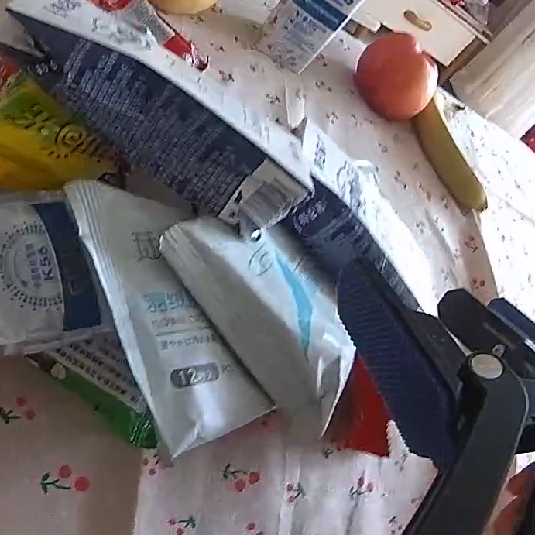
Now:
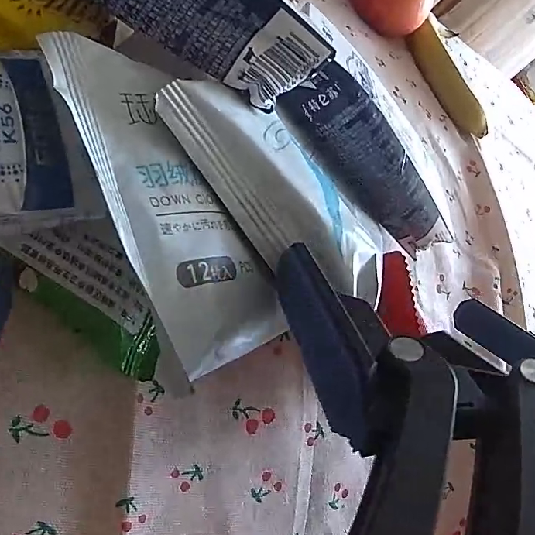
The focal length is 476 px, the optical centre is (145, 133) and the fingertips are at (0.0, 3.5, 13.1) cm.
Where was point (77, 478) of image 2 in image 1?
[91, 523]
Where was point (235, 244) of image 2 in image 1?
[220, 352]
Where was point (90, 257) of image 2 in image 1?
[108, 356]
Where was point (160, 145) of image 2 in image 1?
[162, 277]
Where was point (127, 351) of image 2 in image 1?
[135, 427]
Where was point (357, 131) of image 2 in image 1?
[339, 242]
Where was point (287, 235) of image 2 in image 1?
[263, 345]
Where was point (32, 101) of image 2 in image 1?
[62, 242]
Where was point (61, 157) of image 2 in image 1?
[89, 287]
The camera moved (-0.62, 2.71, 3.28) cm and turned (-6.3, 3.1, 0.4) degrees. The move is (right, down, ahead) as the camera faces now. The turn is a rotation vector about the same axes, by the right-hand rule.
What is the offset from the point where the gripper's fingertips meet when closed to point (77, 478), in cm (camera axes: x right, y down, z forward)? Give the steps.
Same point in image 1: (91, 523)
Lens distortion: too large to triangulate
Estimated depth ≈ 11.3 cm
Right of the camera ≈ -2.0 cm
Down from the camera ≈ 10.3 cm
From the fingertips = (right, down, depth) - fingertips = (-2.0, 10.3, 11.3) - (0.0, 3.5, 13.1) = (-2.0, 6.8, -1.8) cm
Between the fingers? no
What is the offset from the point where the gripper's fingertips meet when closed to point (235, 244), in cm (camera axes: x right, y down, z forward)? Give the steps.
Same point in image 1: (220, 352)
Lens distortion: too large to triangulate
Estimated depth ≈ 11.7 cm
Right of the camera = (x - centre x) * depth / focal length = (235 - 145) * 11.7 / 476 = 2.2 cm
Down from the camera = (y - centre y) * depth / focal length = (244 - 133) * 11.7 / 476 = 2.7 cm
From the fingertips = (right, down, depth) - fingertips = (2.2, 2.7, 11.7) - (0.0, 3.5, 13.1) = (2.2, -0.8, -1.4) cm
Between the fingers? maybe
